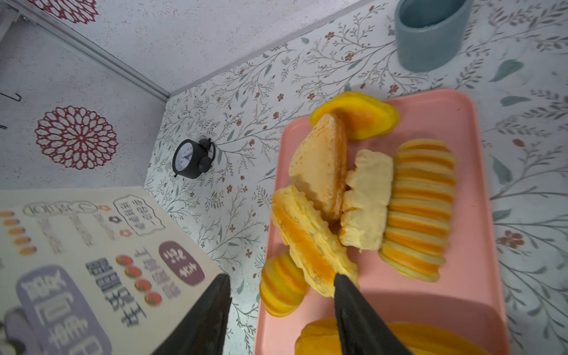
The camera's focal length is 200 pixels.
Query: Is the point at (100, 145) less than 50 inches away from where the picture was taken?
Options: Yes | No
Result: Yes
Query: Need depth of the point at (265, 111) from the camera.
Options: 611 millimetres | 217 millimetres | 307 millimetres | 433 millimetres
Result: 433 millimetres
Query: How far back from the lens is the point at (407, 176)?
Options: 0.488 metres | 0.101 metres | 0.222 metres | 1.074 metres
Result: 0.222 metres
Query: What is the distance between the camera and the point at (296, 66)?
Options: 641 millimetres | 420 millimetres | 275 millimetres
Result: 420 millimetres
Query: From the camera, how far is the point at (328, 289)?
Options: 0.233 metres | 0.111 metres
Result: 0.233 metres
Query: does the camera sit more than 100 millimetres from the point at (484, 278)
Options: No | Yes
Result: Yes
